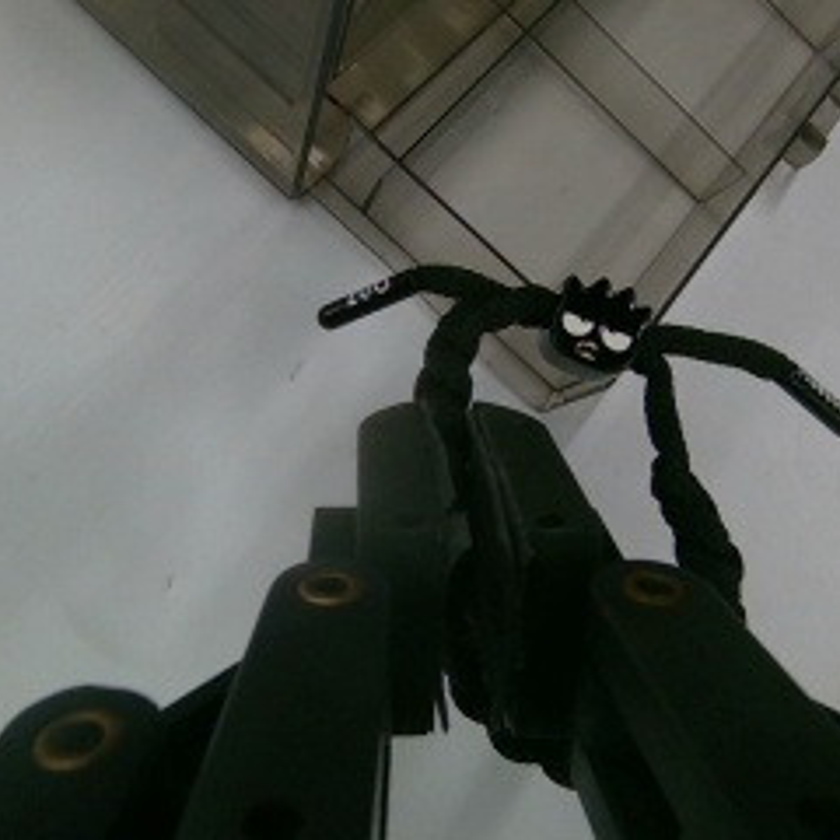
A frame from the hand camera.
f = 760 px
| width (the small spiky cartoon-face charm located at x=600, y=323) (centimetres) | 1.1 |
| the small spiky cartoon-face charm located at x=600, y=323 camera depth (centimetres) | 10.5 |
